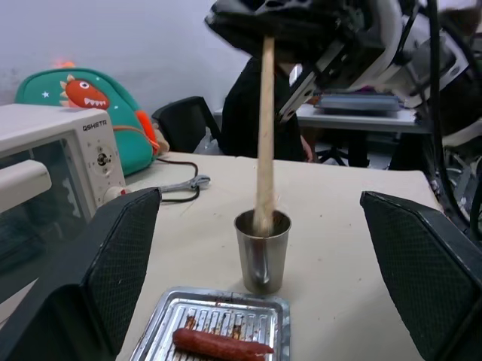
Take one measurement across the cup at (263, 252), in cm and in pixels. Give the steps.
Physical size ≈ 5.1 cm
Endpoints: (238, 251), (285, 253)
Size in the image = √((285 - 238)² + (253 - 251)²) = 47 px
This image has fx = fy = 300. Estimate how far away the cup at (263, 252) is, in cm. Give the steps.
Distance = focal length × physical size / size in the image = 300 × 5.1 / 47 = 32.6 cm
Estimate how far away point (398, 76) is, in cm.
22.8
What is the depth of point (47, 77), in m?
0.571
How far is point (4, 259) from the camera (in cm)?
29.2
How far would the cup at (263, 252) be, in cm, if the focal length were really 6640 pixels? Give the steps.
Distance = focal length × physical size / size in the image = 6640 × 5.1 / 47 = 720.5 cm
